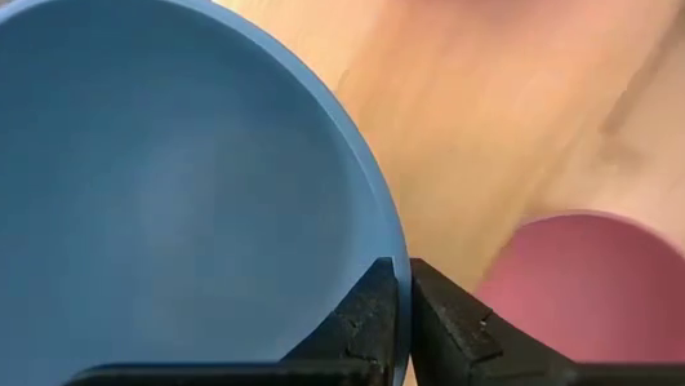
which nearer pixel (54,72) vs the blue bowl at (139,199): Pixel (54,72).
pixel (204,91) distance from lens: 5.1 in.
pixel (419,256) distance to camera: 7.8 in.
